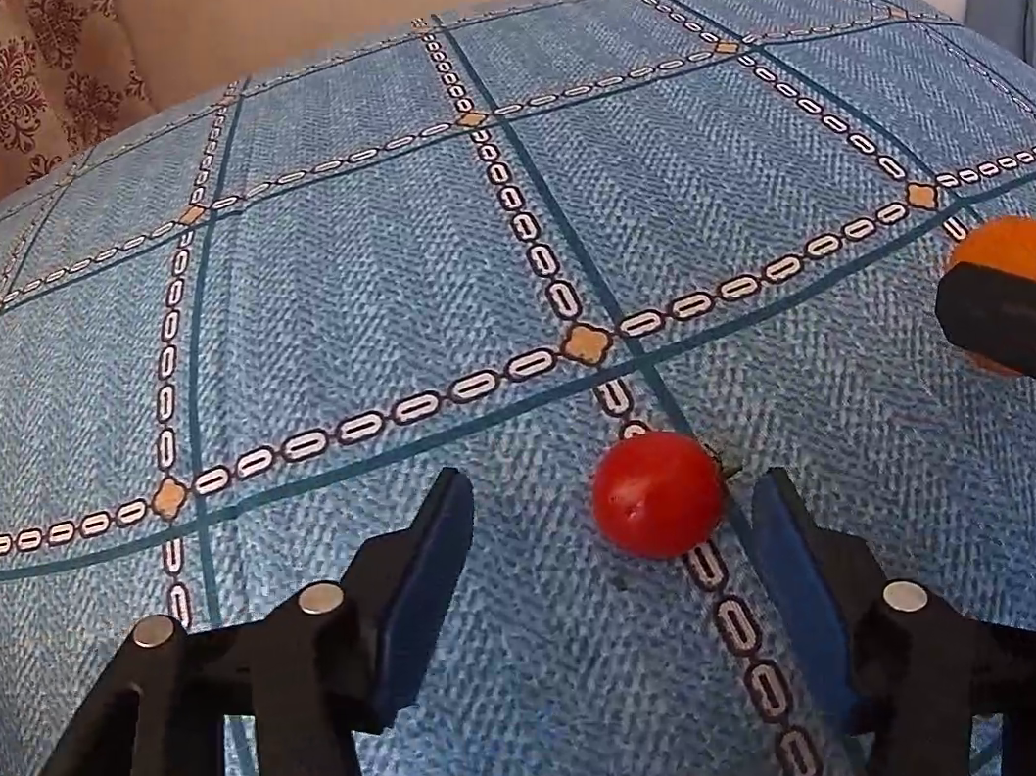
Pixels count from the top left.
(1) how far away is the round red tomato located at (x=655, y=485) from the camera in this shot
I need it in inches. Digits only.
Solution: 4.4
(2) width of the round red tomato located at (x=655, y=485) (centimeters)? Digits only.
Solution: 2.6
